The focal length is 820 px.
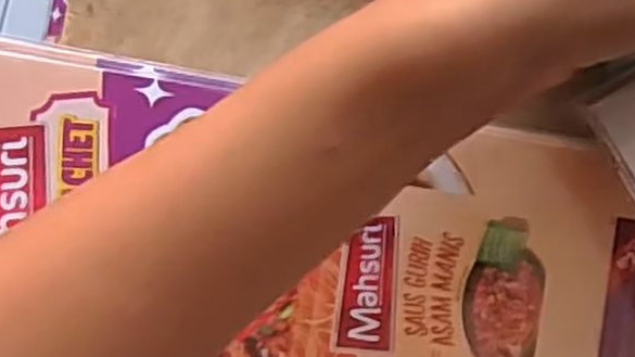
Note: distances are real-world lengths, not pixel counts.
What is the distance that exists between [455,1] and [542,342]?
154 mm

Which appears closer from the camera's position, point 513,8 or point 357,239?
point 513,8

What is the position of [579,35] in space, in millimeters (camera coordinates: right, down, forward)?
(69, -38, 212)

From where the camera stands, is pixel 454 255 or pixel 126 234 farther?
pixel 454 255

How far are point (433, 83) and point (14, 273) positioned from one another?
0.376 feet

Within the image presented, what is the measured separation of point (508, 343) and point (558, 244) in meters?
0.041

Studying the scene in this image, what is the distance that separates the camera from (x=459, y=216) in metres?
0.308

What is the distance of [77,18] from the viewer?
13.34 inches

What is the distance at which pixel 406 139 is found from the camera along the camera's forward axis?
21.6 centimetres

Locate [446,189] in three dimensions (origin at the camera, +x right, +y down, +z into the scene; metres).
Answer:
(0.048, 0.004, 0.308)

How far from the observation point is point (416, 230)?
12.18 inches

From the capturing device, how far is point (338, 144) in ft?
0.681

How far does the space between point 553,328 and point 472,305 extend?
0.098ft

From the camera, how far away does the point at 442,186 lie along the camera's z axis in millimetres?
308

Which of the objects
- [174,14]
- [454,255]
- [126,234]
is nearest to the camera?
[126,234]

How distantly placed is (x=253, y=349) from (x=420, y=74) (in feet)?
0.493

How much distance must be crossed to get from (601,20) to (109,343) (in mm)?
150

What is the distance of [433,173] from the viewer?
1.008 feet

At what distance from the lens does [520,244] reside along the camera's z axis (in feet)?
1.008

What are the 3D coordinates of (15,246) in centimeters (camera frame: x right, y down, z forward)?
(-7.5, 1.7, 20.5)

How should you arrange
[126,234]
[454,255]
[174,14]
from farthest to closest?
[174,14] > [454,255] > [126,234]

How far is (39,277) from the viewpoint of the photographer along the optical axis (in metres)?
0.201
